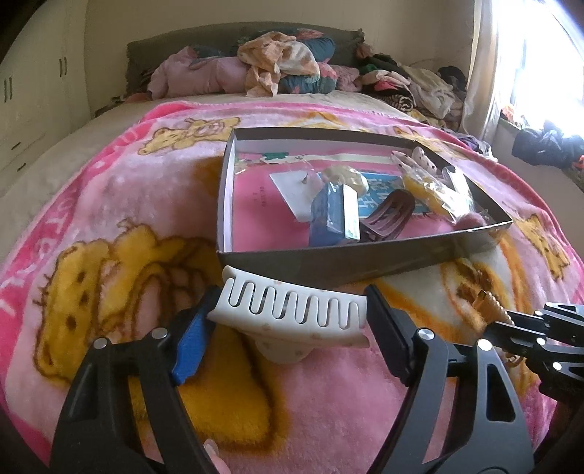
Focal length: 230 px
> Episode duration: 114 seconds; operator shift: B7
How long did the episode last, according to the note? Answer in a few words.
114 seconds
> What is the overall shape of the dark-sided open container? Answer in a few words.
Roughly rectangular
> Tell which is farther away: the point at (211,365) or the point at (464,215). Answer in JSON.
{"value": "point at (464,215)"}
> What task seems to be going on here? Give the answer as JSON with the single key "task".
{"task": "moving a pale object with the gripper near an open container of items"}
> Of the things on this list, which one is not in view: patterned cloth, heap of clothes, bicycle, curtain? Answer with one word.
Bicycle
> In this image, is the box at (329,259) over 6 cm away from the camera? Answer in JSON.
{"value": true}
